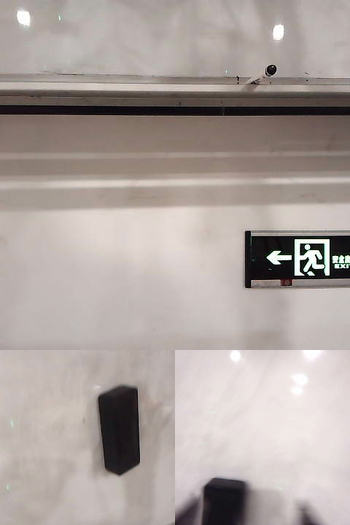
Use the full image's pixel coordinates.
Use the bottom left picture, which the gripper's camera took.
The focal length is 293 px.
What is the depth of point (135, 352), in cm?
40.7
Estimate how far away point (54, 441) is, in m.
0.383
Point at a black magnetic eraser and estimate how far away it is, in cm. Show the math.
Pixel: (119, 430)
Endpoints: (116, 386), (120, 475)
Apparent size = √((120 - 116)² + (475 - 386)²) = 89 px
True size ≈ 13.4 cm
Depth = focal length · true size / apparent size = 293 · 13.4 / 89 = 44.1 cm
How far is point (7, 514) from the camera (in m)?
0.383
